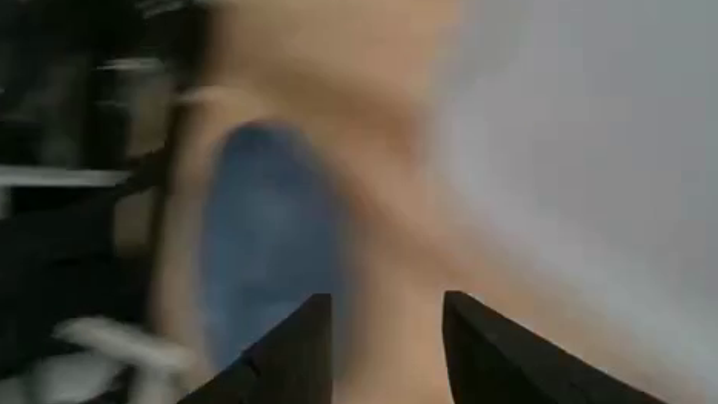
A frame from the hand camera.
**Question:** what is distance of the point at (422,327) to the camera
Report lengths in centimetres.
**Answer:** approximately 30.3 centimeters

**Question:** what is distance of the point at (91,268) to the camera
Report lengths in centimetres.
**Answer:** approximately 63.2 centimeters

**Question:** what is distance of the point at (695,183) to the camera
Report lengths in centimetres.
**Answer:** approximately 19.5 centimeters

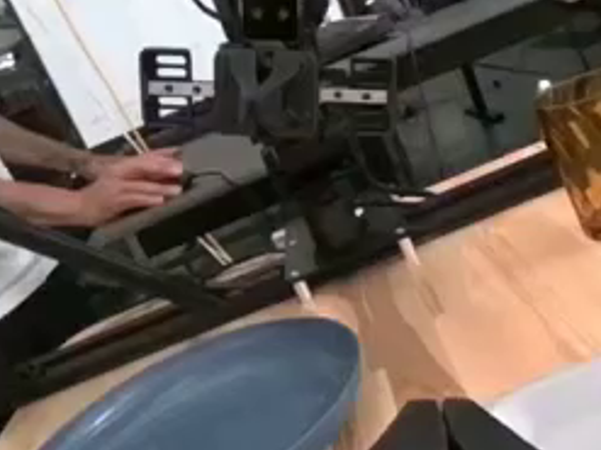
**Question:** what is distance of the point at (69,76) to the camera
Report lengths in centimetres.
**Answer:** approximately 322.8 centimeters

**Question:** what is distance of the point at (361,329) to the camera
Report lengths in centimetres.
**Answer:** approximately 61.8 centimeters

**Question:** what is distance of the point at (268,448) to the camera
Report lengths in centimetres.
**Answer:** approximately 49.7 centimeters

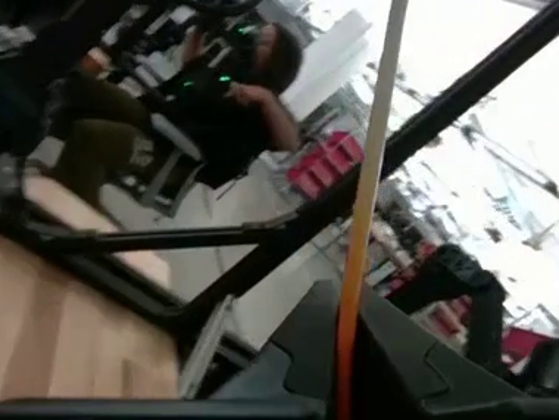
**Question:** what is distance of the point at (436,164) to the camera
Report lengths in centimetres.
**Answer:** approximately 456.8 centimeters

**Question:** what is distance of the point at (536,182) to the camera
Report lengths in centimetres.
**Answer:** approximately 414.2 centimeters

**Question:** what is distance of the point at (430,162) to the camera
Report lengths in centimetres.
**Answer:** approximately 460.2 centimeters

